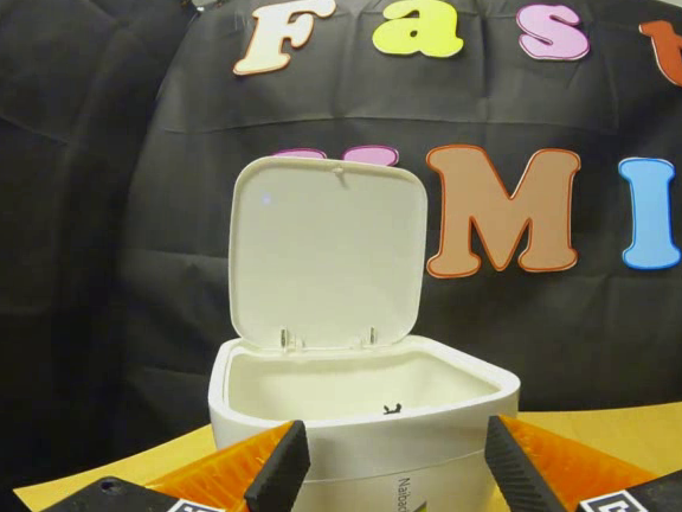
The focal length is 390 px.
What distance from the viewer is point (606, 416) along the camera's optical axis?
54.5 centimetres

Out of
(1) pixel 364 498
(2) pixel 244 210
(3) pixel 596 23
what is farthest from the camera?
(3) pixel 596 23

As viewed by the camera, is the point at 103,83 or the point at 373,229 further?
the point at 103,83

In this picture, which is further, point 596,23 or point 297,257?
point 596,23

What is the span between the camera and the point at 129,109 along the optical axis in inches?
32.35

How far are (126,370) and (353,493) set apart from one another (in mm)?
987

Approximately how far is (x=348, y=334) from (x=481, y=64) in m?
0.749

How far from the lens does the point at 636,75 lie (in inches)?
22.78

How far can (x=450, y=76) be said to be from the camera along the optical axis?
2.399 ft

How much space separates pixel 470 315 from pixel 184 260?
0.694 meters

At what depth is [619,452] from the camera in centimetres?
40.8

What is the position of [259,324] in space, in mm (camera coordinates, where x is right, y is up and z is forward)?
(-74, -69, 328)

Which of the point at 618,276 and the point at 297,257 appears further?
the point at 618,276

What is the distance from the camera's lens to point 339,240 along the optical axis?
1.112 ft

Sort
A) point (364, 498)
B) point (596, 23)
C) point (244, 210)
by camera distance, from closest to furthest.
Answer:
point (364, 498) → point (244, 210) → point (596, 23)

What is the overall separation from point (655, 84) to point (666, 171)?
25.7 centimetres

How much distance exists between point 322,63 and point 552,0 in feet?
2.136

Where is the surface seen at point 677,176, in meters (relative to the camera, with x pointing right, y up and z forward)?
(0.738, 0.198, 0.561)

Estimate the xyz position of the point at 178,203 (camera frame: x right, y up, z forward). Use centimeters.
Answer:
(-42.3, 14.8, 89.4)

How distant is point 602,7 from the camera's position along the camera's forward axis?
592mm

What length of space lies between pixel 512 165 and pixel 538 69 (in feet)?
0.951

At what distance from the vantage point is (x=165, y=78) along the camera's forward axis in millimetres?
914

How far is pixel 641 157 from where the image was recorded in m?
0.597
